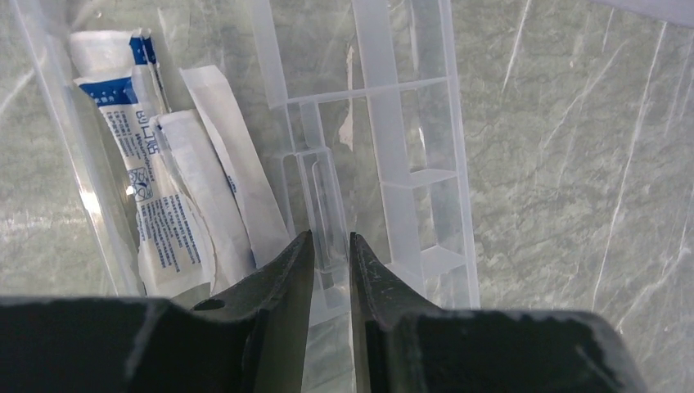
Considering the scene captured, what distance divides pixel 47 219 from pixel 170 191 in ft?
0.144

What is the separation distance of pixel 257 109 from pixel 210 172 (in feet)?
0.116

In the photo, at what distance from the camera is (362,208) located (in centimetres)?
17.9

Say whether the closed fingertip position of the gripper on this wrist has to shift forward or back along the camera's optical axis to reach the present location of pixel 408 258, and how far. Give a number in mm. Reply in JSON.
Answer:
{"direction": "forward", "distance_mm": 43}

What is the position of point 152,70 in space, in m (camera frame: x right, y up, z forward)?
(-0.071, 0.047, 0.129)

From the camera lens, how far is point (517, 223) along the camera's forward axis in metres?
0.231

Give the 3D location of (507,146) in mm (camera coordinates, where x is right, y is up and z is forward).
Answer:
(100, 32, 218)

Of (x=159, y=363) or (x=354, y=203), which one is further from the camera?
(x=354, y=203)

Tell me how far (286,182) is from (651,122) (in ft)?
0.997

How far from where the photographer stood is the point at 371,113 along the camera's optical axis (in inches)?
6.91

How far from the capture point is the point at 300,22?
0.510 feet

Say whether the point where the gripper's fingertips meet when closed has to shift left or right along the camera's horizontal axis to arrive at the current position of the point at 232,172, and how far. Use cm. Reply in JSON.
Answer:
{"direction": "left", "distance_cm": 3.9}

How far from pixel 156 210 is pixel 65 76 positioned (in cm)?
5.5

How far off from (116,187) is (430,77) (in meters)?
0.156

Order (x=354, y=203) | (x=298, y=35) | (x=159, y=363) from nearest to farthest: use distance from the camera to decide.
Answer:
(x=159, y=363) → (x=298, y=35) → (x=354, y=203)

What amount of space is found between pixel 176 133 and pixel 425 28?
0.439 ft

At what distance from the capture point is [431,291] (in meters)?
0.204

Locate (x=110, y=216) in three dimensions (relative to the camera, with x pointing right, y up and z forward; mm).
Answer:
(-91, -7, 134)

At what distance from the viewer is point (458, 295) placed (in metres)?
0.211

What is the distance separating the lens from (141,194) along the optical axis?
12.8 centimetres

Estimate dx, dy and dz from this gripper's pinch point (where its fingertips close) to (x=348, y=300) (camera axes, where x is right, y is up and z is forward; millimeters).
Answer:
(7, -34, 32)

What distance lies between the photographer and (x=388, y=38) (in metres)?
0.175

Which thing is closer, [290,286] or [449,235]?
[290,286]

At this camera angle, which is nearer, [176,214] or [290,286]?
[290,286]

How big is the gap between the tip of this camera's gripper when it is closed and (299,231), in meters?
0.024

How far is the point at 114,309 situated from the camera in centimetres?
3.3

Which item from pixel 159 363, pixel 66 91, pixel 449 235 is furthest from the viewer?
pixel 449 235
